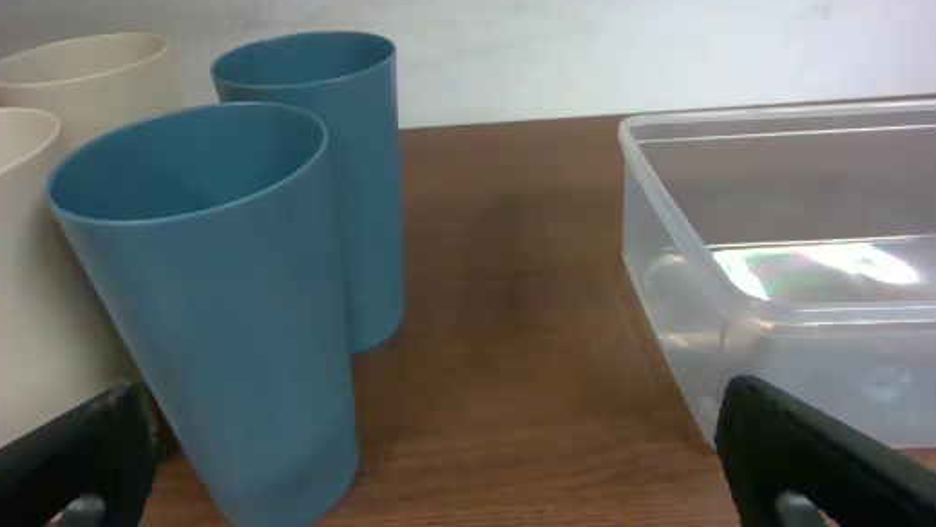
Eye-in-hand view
Q: The container seen at (822, 218) — how far ahead of the fingertips along the approach axis?
A: approx. 279 mm
Q: Give the distance from the end effector fingertips to the cup seen at (243, 163).
A: approx. 188 mm
Q: How should I move, left or right, to get my gripper in line with the container seen at (822, 218)?
A: right
